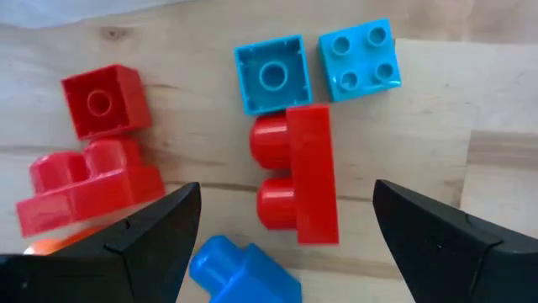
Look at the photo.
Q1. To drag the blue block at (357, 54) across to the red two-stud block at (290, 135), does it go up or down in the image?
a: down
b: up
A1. a

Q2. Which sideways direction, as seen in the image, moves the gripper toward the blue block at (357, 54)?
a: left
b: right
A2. b

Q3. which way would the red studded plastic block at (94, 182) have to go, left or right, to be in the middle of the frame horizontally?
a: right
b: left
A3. a

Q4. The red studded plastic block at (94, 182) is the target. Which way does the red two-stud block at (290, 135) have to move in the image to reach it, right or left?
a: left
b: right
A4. a

